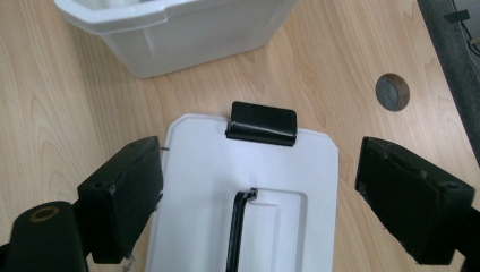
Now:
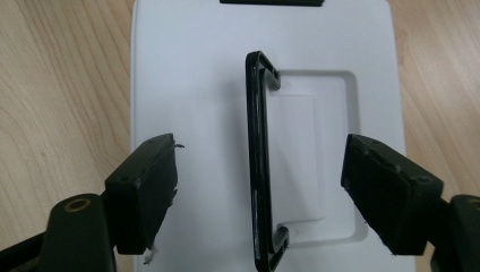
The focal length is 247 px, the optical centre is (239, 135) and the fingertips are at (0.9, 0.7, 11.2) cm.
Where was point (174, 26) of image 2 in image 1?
[194, 150]
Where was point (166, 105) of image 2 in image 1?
[178, 205]
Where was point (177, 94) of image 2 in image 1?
[186, 197]
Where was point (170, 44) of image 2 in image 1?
[189, 162]
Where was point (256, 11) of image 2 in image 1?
[249, 146]
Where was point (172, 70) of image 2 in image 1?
[187, 180]
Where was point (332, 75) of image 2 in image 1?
[293, 192]
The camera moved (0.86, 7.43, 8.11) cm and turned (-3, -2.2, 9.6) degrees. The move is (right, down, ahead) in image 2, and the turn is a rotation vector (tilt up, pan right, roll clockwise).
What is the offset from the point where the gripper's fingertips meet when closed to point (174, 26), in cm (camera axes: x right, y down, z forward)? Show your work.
Match in image 1: (194, 150)
Lens distortion: small
With the camera's turn undone = (194, 150) rotated by (3, 2.2, -9.6) degrees = (206, 143)
Disparity in y = 143 - 26 = 117 px
Pixels from centre = 143 - 135 = 8 px
Depth = (focal length * move down - pixels from centre * move ahead) / disparity = (247 * 7.43 - 8 * 8.11) / 117 = (1835.21 - 64.88) / 117 = 1770.33 / 117 = 15.1 cm
Right of the camera = (x - centre x) * depth / focal length = (174 - 239) * 15.1 / 247 = -4.0 cm
Down from the camera = (y - centre y) * depth / focal length = (26 - 135) * 15.1 / 247 = -6.7 cm
From the fingertips = (right, down, depth) - fingertips = (-4.0, -6.7, 15.1) - (0.9, 0.7, 11.2) = (-4.9, -7.4, 3.9) cm
Between the fingers? no
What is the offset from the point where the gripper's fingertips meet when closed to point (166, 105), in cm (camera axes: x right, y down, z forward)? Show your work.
Match in image 1: (178, 205)
Lens distortion: small
With the camera's turn undone = (178, 205) rotated by (3, 2.2, -9.6) degrees = (200, 199)
Disparity in y = 199 - 105 = 94 px
Pixels from centre = 199 - 135 = 64 px
Depth = (focal length * move down - pixels from centre * move ahead) / disparity = (247 * 7.43 - 64 * 8.11) / 94 = (1835.21 - 519.04) / 94 = 1316.17 / 94 = 14.0 cm
Right of the camera = (x - centre x) * depth / focal length = (166 - 239) * 14.0 / 247 = -4.1 cm
Down from the camera = (y - centre y) * depth / focal length = (105 - 135) * 14.0 / 247 = -1.7 cm
From the fingertips = (right, down, depth) - fingertips = (-4.1, -1.7, 14.0) - (0.9, 0.7, 11.2) = (-5.0, -2.4, 2.8) cm
Between the fingers? no
